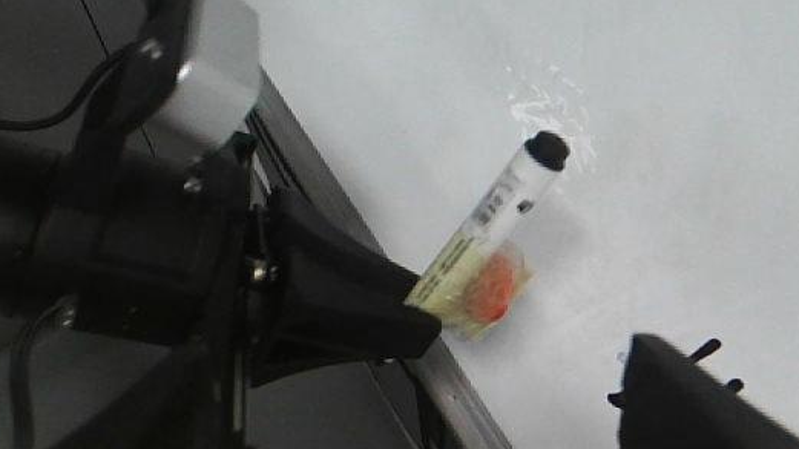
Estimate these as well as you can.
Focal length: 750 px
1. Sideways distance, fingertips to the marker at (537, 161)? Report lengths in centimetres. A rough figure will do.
right: 4 cm
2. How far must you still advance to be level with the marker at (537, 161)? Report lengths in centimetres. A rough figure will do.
~13 cm
